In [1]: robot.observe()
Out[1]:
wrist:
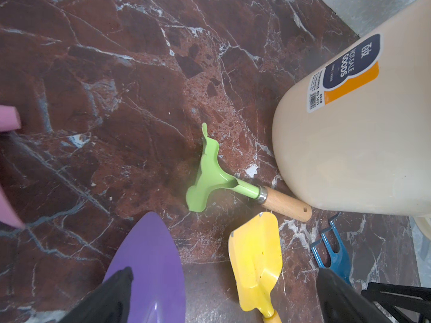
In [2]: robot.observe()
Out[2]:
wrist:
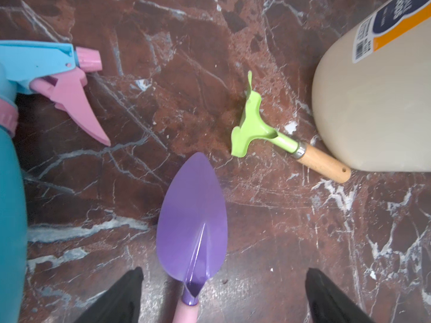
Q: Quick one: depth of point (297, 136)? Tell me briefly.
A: Approximately 24.9 centimetres.
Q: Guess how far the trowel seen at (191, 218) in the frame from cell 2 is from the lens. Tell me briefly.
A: Approximately 16.1 centimetres.
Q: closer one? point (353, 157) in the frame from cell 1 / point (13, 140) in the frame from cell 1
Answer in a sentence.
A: Pretty sure it's point (13, 140) in the frame from cell 1.
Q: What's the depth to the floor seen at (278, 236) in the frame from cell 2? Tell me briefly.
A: Around 22.3 centimetres.
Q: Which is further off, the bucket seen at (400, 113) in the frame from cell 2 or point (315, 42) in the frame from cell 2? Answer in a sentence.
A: The more distant is point (315, 42) in the frame from cell 2.
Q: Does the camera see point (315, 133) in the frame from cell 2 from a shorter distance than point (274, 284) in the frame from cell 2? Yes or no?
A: No.
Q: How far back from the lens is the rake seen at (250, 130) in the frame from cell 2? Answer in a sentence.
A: The depth is 21.0 centimetres.
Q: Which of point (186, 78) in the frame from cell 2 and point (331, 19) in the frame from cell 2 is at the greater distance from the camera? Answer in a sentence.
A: The farther one is point (331, 19) in the frame from cell 2.
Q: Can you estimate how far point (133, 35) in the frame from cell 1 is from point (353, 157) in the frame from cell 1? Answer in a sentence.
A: That's roughly 22.4 centimetres.
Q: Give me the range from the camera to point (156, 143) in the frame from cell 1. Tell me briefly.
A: 18.5 centimetres from the camera.
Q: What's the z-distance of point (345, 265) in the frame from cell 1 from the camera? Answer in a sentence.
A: Its depth is about 30.9 centimetres.
